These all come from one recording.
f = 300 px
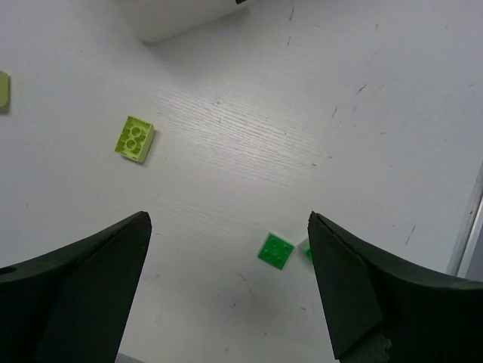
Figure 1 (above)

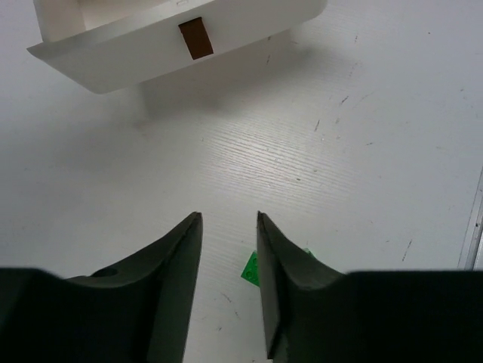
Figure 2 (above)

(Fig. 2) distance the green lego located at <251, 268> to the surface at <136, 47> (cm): 25
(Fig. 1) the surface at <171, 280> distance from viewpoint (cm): 36
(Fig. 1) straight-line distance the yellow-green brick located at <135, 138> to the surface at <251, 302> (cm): 24
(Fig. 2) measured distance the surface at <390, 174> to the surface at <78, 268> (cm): 40
